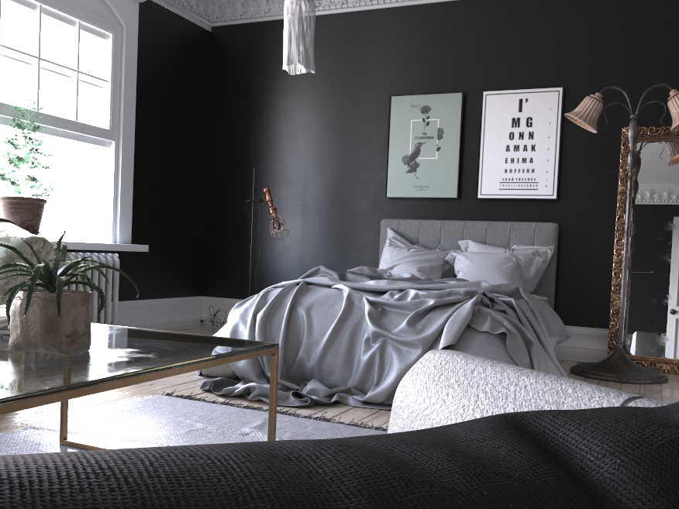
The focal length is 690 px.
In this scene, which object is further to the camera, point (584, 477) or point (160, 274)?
point (160, 274)

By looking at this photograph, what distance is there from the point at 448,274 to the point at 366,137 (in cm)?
179

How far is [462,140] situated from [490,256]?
1.42m

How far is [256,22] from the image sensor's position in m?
8.01

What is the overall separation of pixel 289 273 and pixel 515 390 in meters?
7.10

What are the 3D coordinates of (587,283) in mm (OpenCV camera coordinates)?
(2338, 278, 6438)

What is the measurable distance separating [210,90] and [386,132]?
92.0 inches

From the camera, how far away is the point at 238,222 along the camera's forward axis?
808cm

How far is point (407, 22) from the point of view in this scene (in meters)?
7.24

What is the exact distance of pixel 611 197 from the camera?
6.36 metres

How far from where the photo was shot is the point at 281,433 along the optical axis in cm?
341

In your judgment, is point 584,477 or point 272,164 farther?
point 272,164

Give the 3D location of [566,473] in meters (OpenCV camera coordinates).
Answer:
(0.12, 0.12, 0.36)

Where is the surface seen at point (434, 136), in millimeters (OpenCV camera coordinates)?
(969, -1200, 7044)

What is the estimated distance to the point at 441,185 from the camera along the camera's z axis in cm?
700

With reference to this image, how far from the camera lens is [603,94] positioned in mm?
6416

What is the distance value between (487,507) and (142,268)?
7332 mm

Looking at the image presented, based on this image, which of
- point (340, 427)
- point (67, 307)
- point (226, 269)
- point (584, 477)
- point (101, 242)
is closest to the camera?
point (584, 477)

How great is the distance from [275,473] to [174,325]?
25.3 feet

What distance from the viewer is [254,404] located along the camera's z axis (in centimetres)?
408

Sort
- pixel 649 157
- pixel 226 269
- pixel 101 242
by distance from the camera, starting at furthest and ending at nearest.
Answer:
pixel 226 269 → pixel 101 242 → pixel 649 157

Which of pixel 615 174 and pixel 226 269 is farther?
pixel 226 269

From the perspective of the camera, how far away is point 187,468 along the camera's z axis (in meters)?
0.30
